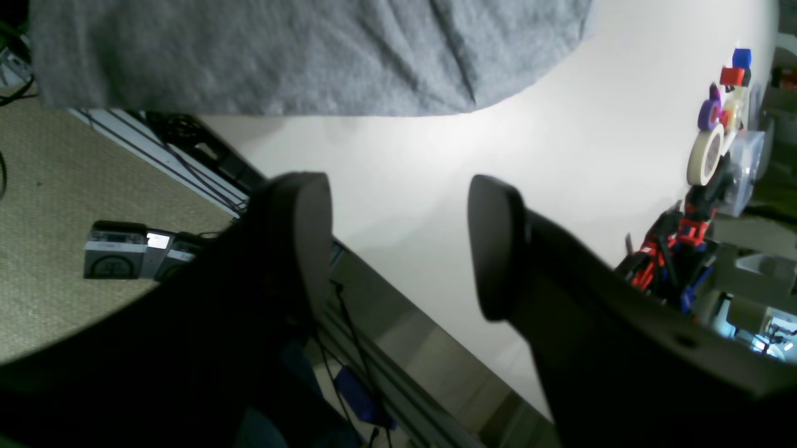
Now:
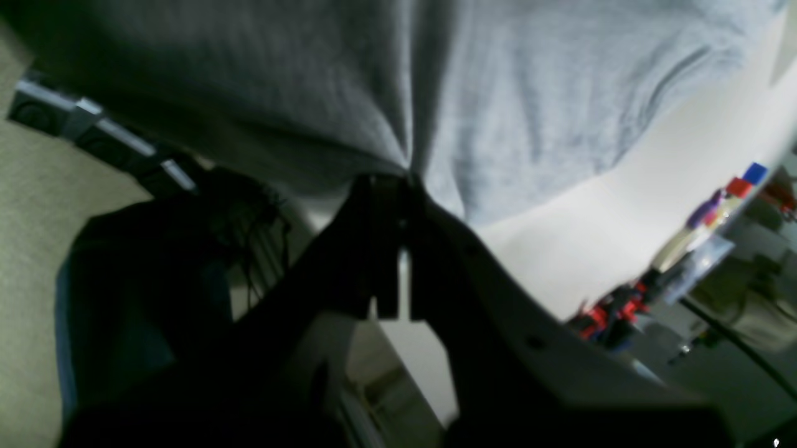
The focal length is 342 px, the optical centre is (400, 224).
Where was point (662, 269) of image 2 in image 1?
[703, 181]
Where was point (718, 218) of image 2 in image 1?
[732, 113]
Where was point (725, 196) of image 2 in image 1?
[725, 89]
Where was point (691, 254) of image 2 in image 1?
[727, 157]
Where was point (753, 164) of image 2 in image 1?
[736, 50]
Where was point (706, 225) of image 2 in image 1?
[723, 123]
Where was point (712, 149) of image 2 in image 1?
[669, 50]
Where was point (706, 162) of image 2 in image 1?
[673, 64]
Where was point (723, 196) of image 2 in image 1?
[724, 90]
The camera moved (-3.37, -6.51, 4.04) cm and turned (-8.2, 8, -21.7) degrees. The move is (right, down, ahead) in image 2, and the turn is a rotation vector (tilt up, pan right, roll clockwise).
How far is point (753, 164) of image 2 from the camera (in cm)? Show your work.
Same point in image 1: (736, 50)
Lens distortion: too large to triangulate
Depth by eye ≈ 68.3 cm
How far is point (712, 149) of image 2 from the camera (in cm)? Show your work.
Same point in image 1: (669, 50)
Lens distortion: small
With the camera's turn undone = (669, 50) rotated by (8.2, -8, 21.7) degrees = (663, 110)
Disparity in x = 663 − 712 = -49 px
Pixels from centre = 663 − 400 = 263 px
Depth = (focal length × move right − pixels from centre × move ahead) ÷ disparity = (342 × (-3.37) − 263 × 4.04) ÷ (-49) = (-1152.54 − 1062.52) ÷ (-49) = -2215.06 ÷ (-49) = 45.2 cm
